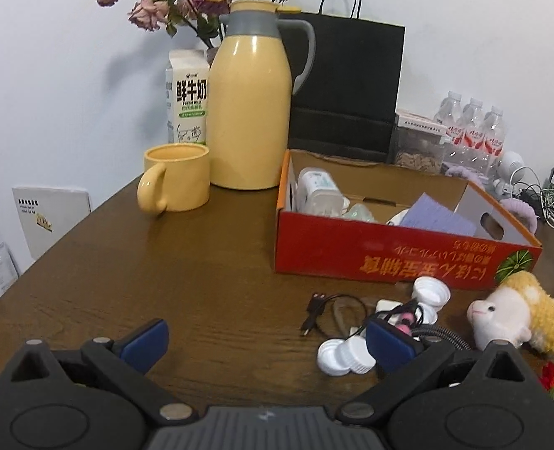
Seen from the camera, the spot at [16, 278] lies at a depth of 42.3 inches.
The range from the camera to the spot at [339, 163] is 19.1 inches.
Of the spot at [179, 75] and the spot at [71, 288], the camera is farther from the spot at [179, 75].
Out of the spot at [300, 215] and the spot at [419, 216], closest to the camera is the spot at [300, 215].
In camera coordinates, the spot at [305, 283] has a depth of 12.1 inches.
